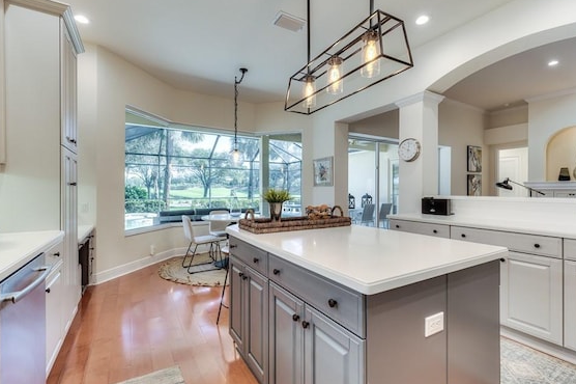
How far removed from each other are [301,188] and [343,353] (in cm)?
477

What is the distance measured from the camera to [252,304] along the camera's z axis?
1.83 metres

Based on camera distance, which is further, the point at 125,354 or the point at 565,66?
the point at 565,66

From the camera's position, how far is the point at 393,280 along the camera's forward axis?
1.00 m

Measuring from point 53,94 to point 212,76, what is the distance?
284 centimetres

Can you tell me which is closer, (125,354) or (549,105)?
(125,354)

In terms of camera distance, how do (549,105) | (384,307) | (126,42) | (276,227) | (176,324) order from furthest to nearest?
(549,105) > (126,42) > (176,324) > (276,227) > (384,307)

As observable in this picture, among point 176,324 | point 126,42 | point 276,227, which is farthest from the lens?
point 126,42

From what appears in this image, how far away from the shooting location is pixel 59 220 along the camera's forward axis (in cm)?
206

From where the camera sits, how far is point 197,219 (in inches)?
222

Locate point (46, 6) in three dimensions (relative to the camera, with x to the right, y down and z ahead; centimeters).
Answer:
(-177, -135, 202)

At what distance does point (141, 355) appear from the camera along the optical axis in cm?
217

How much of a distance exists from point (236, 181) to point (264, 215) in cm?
100

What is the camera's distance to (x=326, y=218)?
2.33 m

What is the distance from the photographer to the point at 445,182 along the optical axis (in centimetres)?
558

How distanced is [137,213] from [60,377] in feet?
10.5

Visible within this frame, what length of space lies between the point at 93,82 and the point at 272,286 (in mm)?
3813

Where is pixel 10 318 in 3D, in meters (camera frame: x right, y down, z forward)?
(-1.21, 0.55, 1.21)

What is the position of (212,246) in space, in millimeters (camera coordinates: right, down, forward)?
(-1458, 1059, 5350)

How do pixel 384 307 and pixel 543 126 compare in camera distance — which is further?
pixel 543 126

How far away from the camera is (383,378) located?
3.39 feet

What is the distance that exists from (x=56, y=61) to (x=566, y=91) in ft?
24.4

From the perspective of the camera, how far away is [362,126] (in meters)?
5.50
